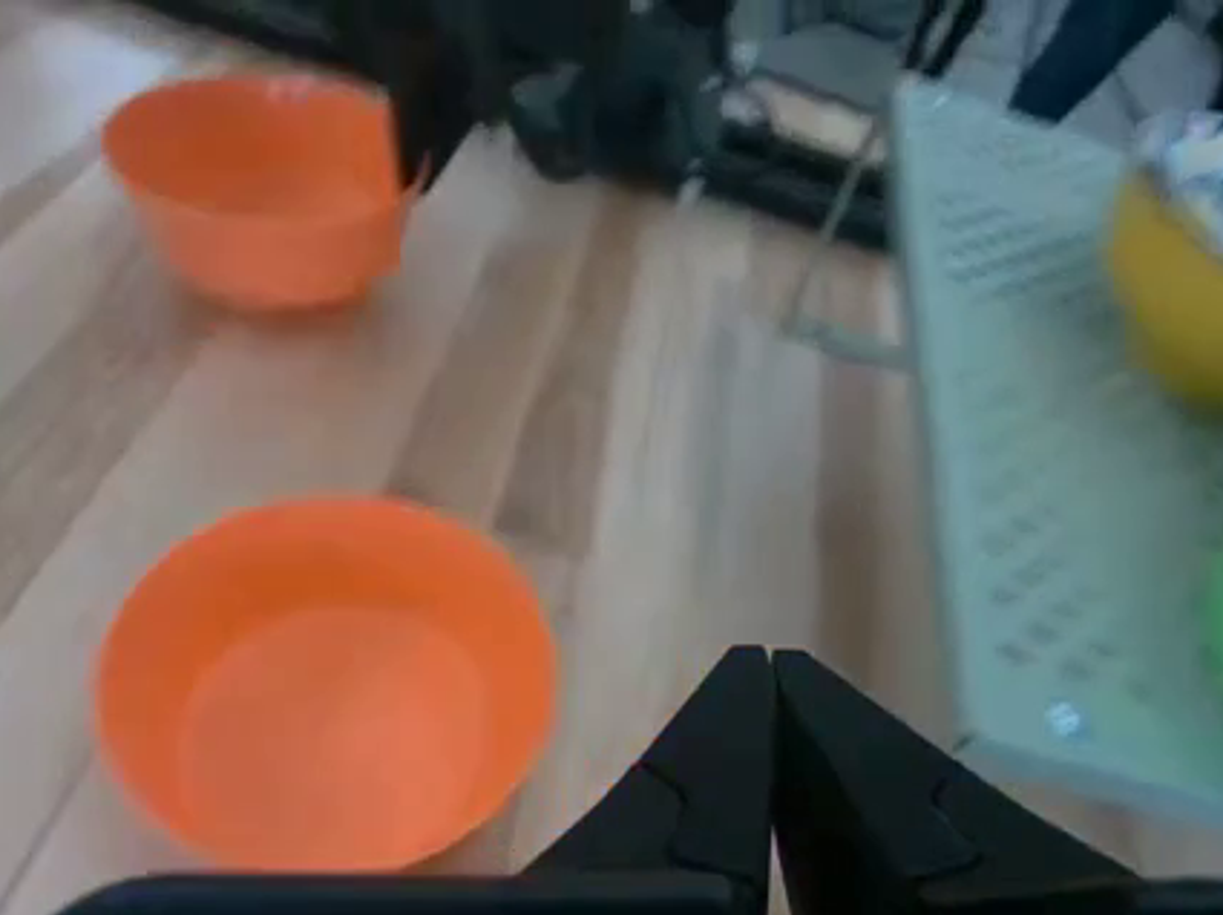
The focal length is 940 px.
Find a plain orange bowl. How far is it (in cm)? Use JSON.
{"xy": [326, 689], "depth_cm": 29.3}
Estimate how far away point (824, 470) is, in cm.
43.1
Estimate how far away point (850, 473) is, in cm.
43.5
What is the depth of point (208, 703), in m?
0.279
